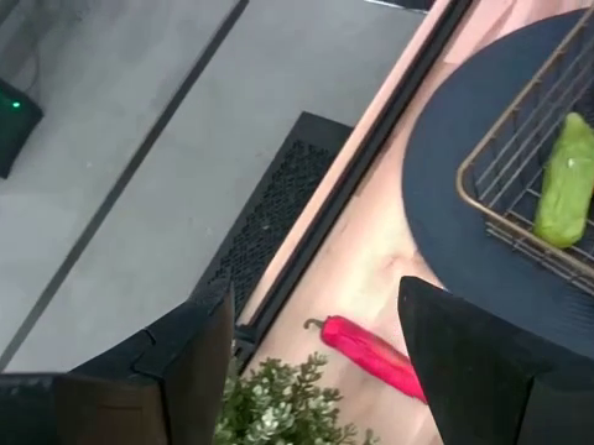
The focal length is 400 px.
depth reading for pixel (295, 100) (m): 1.64
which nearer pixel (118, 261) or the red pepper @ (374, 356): red pepper @ (374, 356)
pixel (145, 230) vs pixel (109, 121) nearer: pixel (145, 230)
